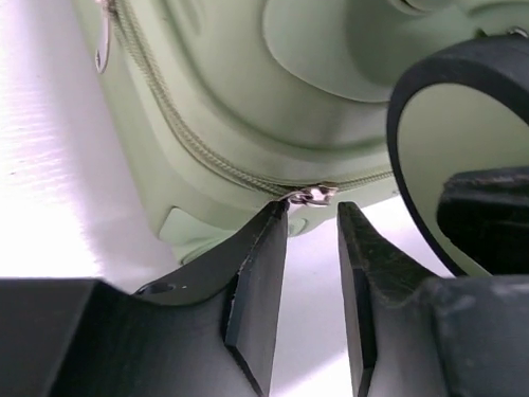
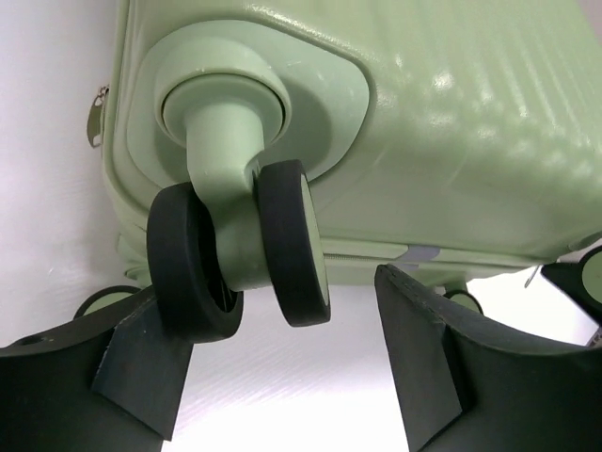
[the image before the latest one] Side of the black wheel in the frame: right.
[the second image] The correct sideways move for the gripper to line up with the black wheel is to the left.
